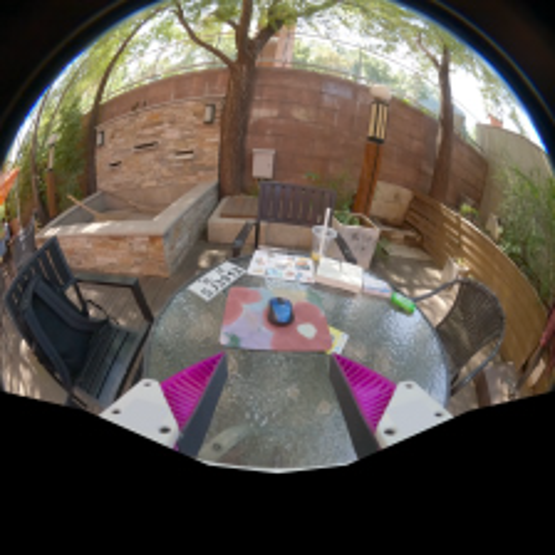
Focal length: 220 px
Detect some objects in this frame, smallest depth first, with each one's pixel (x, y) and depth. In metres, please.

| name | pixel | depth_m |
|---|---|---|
| yellow paper | [338, 338] | 0.493 |
| colorful mouse pad | [244, 325] | 0.497 |
| blue computer mouse | [281, 313] | 0.510 |
| green marker | [397, 301] | 0.606 |
| white book | [338, 273] | 0.671 |
| clear plastic cup | [320, 234] | 0.718 |
| black metal chair | [291, 204] | 1.309 |

